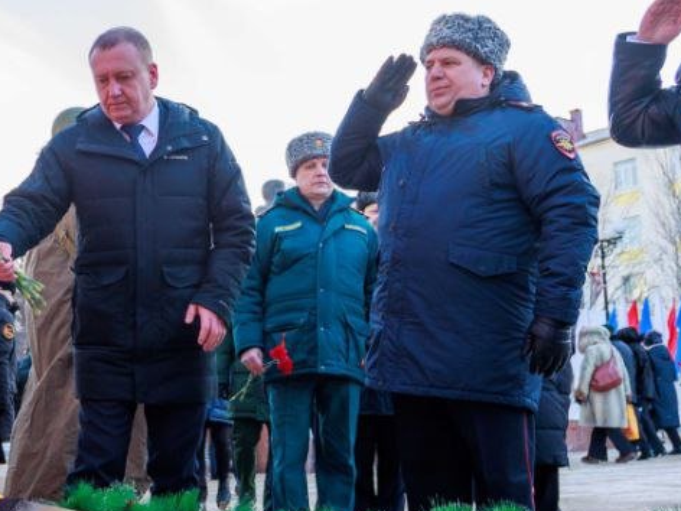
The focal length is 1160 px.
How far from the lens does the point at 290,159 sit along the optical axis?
6090mm

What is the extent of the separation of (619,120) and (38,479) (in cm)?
386

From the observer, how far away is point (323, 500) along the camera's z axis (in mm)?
5107

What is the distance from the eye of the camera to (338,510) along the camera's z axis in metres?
4.93

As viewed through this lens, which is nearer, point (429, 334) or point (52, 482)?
point (429, 334)

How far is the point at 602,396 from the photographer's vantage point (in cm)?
1345

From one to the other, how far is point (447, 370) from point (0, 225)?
64.3 inches

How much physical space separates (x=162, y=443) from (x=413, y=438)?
982 mm

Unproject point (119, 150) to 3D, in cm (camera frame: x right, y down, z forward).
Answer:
(-84, -40, 436)

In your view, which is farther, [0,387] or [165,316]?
[0,387]

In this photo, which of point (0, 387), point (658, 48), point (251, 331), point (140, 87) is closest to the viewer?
point (658, 48)

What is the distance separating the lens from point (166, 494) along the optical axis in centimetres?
440

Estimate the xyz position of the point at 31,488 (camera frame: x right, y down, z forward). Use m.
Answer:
(-1.66, 1.25, 6.24)

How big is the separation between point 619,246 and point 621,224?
38.0 inches

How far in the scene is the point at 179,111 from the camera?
15.1 ft

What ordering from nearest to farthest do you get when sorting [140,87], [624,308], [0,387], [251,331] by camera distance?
[140,87], [251,331], [0,387], [624,308]

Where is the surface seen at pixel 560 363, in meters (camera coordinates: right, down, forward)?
(0.70, 0.34, 3.76)

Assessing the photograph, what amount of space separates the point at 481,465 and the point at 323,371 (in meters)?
1.29

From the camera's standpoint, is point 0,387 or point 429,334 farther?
point 0,387

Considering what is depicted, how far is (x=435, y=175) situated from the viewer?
13.4 ft

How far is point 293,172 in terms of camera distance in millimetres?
5962

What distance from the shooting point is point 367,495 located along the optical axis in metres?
6.52

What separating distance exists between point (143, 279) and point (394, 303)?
3.11 feet
